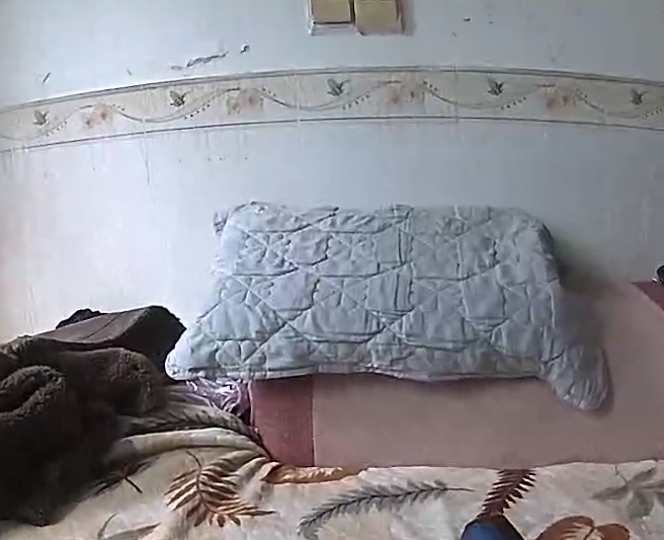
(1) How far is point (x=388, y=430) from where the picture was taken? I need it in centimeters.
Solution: 91cm
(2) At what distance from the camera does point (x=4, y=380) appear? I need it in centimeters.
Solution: 77cm
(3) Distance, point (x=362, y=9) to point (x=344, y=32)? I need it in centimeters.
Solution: 6cm
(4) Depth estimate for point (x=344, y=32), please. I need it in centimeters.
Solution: 110cm
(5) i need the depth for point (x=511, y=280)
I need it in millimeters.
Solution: 901mm
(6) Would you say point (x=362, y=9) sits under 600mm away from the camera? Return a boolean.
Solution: False
